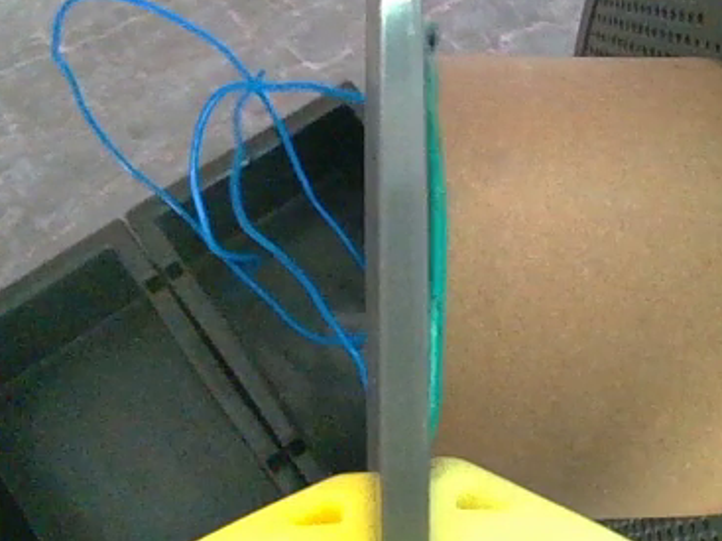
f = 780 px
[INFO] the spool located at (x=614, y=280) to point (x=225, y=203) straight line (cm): 28
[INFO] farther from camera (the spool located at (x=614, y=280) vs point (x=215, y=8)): point (x=215, y=8)
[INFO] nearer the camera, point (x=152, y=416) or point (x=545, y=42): point (x=152, y=416)
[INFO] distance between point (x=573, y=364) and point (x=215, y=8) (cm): 40
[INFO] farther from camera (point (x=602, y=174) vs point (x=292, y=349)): point (x=292, y=349)
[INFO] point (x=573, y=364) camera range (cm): 11
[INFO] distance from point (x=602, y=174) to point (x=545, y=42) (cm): 38
